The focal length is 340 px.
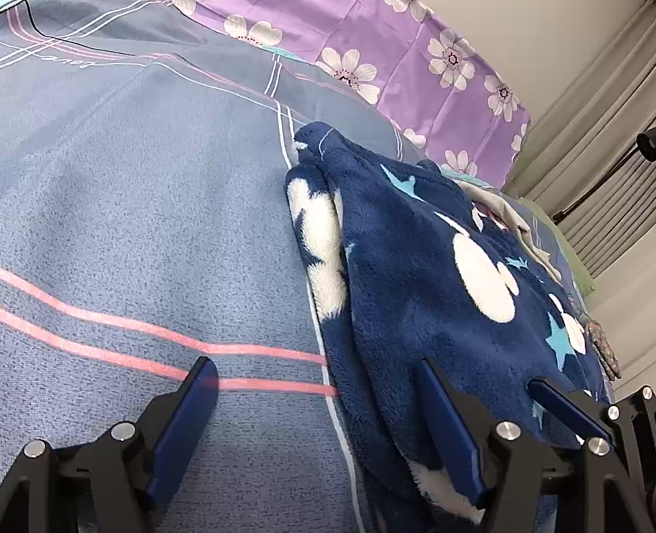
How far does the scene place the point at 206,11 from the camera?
2.328 feet

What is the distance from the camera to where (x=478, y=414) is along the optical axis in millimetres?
84

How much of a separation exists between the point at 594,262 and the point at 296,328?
1546mm

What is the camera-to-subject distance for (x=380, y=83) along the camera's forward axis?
1.03 metres

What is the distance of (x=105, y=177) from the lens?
142 millimetres

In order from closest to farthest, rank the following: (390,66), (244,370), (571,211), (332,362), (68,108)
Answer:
(244,370) → (332,362) → (68,108) → (390,66) → (571,211)

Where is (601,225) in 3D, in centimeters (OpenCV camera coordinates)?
(122.9, -19.5, 115.5)

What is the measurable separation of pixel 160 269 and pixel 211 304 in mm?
26

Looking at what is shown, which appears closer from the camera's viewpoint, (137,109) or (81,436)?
(81,436)

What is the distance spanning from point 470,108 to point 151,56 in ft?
4.16

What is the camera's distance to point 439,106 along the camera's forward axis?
1148 mm

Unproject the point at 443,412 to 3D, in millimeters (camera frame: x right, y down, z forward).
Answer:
(35, 43, 91)

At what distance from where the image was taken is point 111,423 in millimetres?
80

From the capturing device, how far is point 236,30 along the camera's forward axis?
77.1 cm

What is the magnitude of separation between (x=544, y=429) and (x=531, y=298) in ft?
0.41

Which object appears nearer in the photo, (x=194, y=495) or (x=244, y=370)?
(x=194, y=495)

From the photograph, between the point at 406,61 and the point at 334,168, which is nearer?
the point at 334,168

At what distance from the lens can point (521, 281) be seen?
24.8 centimetres

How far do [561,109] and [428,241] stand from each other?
6.465ft

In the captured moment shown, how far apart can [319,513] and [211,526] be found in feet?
0.13

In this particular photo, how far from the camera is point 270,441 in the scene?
0.353ft

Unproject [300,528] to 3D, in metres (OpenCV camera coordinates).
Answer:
(-0.009, 0.089, 0.090)

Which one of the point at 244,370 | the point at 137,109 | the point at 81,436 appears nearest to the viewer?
the point at 81,436
